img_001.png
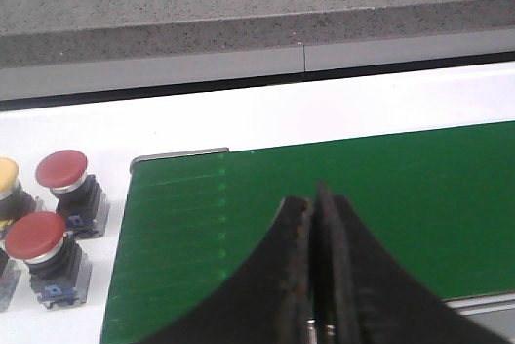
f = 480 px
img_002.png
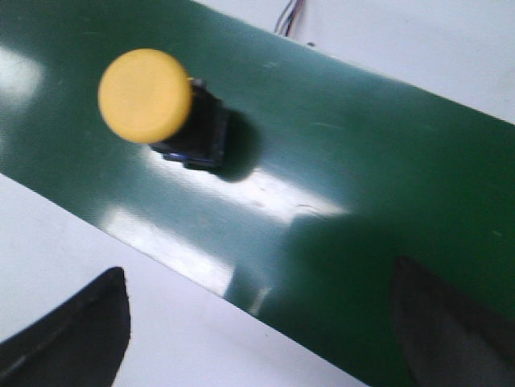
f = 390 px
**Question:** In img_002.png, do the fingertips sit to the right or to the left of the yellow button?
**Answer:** right

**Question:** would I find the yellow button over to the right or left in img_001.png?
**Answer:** left

